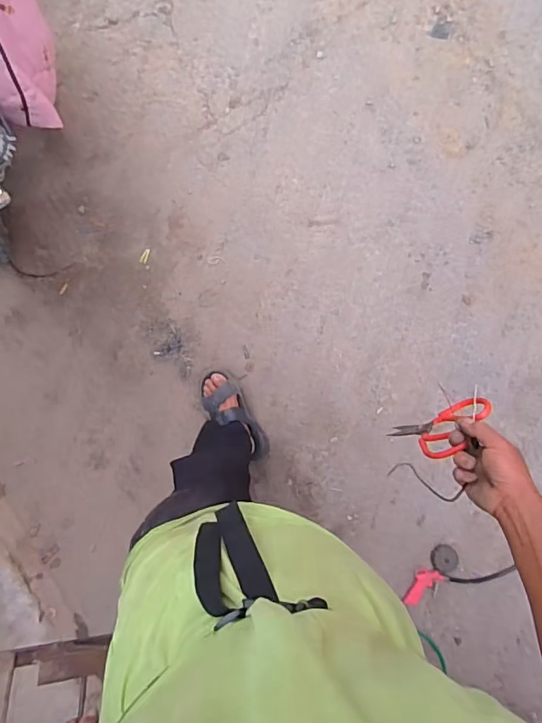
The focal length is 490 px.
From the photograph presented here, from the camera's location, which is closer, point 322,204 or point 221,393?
point 221,393

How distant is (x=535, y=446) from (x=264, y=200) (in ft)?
3.65

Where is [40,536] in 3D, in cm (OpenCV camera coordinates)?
(-67.5, 51.0, 143.0)

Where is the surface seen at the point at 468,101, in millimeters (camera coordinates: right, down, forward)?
(618, -815, 1533)

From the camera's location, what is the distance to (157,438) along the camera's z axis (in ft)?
4.79

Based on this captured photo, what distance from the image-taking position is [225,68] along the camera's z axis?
5.048 feet

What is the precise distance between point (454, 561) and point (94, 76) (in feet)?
6.04

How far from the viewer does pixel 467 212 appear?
1503 mm

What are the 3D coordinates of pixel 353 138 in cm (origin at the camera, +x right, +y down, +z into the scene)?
(25.8, -69.2, 152.0)

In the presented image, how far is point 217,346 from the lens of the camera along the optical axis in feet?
4.84

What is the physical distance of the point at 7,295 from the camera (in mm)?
1485

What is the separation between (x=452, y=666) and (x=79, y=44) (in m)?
2.21

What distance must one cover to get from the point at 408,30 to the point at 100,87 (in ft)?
3.23

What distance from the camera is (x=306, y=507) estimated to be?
143.7 cm

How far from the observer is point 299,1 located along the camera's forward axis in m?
1.57

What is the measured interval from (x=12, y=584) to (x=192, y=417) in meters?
0.69

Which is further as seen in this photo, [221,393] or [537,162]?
[537,162]

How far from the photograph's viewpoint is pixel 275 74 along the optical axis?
1.54 m

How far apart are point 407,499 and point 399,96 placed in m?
1.24

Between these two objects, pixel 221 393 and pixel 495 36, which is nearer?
pixel 221 393

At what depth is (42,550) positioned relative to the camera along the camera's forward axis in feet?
4.67
